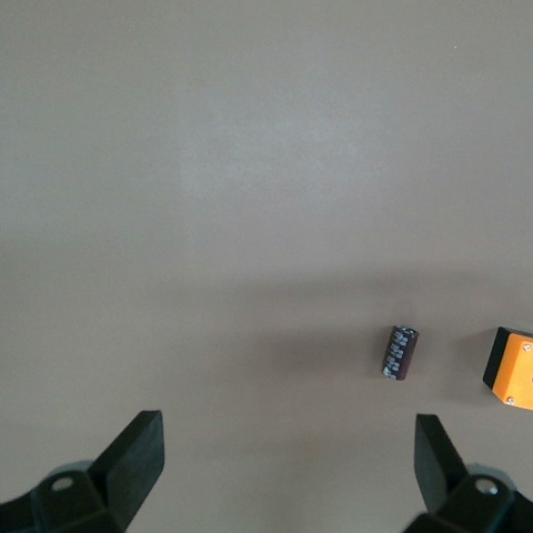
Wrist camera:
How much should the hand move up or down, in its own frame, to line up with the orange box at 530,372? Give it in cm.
Down by 9.5 centimetres.
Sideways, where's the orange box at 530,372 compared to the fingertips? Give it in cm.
Right by 24.9 centimetres.
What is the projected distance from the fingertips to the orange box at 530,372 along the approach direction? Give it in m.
0.307 metres.
